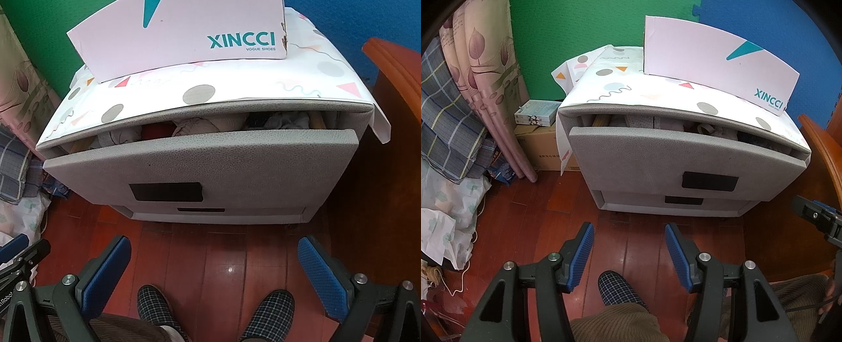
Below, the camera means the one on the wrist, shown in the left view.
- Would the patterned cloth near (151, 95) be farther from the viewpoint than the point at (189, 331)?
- No
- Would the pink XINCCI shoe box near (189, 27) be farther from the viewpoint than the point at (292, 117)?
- No
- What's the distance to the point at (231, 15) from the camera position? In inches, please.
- About 6.0in
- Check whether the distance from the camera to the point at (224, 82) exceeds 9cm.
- Yes
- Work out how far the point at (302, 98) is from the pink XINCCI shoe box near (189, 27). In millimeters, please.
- About 137mm
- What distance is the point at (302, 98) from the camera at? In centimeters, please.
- About 15.1cm
